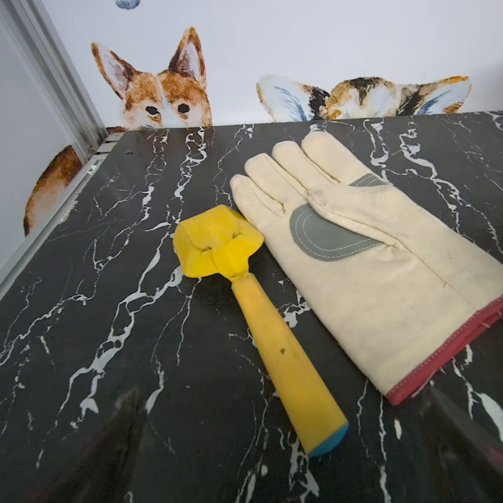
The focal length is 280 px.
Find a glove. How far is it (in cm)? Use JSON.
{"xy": [400, 285], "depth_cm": 20.3}
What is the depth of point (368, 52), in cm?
36.0
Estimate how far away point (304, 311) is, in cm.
20.2
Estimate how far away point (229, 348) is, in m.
0.19
